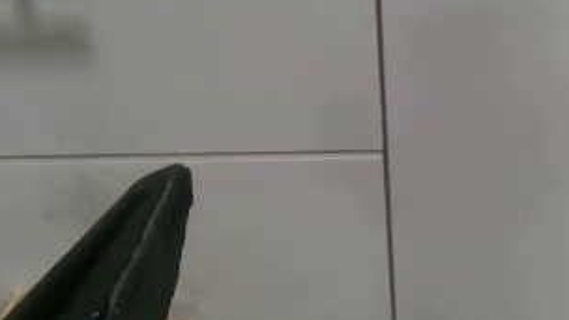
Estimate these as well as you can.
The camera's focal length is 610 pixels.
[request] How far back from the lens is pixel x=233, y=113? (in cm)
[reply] I'd say 32.7 cm.
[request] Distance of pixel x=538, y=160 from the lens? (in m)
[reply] It's roughly 0.324 m from the lens.
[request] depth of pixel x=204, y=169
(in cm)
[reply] 35.4 cm from the camera.
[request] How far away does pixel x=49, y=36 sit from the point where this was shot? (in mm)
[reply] 309 mm or so.
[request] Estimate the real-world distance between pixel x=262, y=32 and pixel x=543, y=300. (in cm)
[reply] That's roughly 26.8 cm.
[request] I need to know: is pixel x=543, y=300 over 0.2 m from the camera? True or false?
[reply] True.
